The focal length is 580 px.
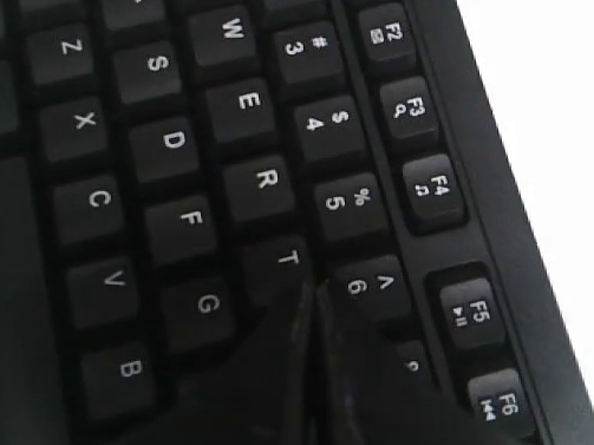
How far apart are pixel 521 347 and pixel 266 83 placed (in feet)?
0.27

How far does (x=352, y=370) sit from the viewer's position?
8.2 cm

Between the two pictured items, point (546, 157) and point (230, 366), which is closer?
point (230, 366)

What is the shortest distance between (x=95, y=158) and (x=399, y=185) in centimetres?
6.9

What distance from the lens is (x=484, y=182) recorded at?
13.1 cm

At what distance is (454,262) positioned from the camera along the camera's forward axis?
5.07 inches

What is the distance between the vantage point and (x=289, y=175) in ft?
0.43

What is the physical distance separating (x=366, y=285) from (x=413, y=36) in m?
0.06

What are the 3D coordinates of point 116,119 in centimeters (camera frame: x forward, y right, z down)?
(13.5, -4.2, -2.4)

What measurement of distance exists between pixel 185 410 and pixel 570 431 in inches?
3.53

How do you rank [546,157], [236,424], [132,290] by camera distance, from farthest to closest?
[546,157], [132,290], [236,424]

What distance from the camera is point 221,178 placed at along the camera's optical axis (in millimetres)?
131

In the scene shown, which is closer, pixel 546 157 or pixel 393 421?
pixel 393 421

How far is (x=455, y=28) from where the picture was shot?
13.7cm

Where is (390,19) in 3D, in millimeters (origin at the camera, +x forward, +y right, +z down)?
(134, 22, -48)

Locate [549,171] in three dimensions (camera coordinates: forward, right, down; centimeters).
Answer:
(14.9, 6.5, -1.3)

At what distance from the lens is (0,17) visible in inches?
5.44

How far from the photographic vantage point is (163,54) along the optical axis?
13.5 centimetres

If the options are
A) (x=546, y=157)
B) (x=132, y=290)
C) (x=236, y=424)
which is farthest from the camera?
(x=546, y=157)

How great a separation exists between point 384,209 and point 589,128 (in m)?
0.07

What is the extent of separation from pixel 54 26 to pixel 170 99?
34 mm

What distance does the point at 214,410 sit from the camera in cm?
7.0
